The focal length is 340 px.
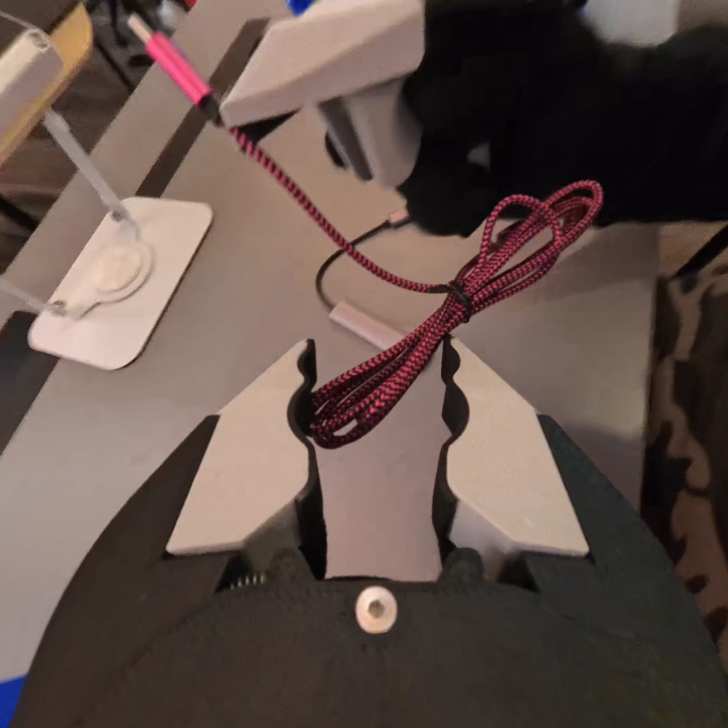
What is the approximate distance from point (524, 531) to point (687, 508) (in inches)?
11.59

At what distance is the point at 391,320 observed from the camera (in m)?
0.32

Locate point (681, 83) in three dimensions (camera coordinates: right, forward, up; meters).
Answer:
(0.165, 0.173, 0.145)

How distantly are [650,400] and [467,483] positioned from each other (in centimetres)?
32.1

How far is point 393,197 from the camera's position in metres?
0.38

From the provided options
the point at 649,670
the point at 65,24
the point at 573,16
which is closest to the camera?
the point at 649,670

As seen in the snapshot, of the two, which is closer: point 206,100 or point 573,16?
point 206,100

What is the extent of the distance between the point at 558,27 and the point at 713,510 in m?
0.32

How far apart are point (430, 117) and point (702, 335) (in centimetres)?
32.4

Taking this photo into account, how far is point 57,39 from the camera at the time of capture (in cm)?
30.4

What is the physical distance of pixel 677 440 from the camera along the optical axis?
266mm

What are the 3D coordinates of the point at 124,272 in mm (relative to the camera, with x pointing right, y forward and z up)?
(-281, 416, 106)

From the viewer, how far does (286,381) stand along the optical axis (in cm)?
10.5

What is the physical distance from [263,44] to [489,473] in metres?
0.13

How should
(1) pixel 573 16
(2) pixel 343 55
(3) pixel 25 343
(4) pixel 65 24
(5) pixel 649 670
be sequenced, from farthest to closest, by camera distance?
(3) pixel 25 343 > (4) pixel 65 24 > (1) pixel 573 16 > (2) pixel 343 55 > (5) pixel 649 670

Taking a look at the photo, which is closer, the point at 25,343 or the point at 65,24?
the point at 65,24

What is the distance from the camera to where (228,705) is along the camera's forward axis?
0.131 ft

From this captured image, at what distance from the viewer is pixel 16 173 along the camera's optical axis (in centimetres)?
202.0

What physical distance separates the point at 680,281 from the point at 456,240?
23.0 centimetres

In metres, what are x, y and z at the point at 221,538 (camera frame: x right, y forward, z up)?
(-0.026, 0.062, -0.032)

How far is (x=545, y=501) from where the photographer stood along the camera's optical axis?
66mm

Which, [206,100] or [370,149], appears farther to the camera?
[370,149]

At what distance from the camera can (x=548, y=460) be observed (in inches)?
2.95
